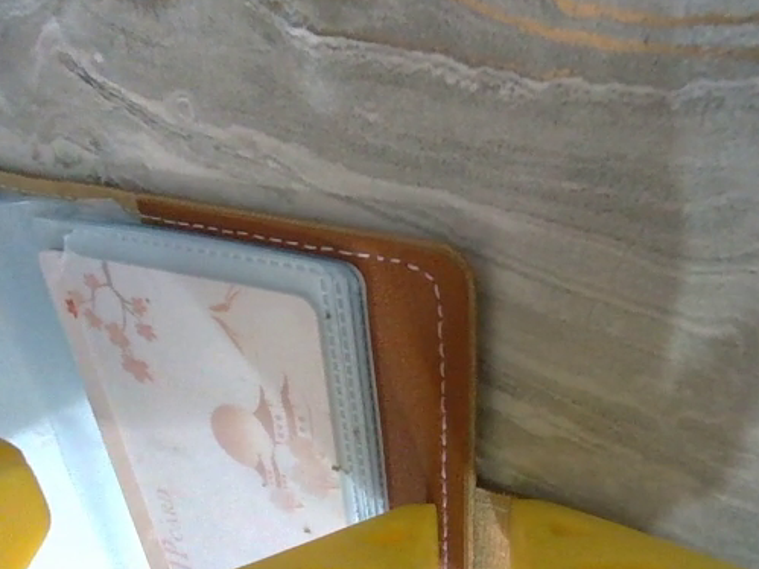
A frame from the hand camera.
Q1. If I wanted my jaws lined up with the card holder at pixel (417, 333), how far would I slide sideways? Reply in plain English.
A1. Approximately 0.8 cm to the left.

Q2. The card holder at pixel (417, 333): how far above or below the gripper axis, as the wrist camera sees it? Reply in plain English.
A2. 3.3 cm up.

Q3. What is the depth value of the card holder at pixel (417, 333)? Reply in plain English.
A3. Roughly 8.1 cm from the viewpoint.

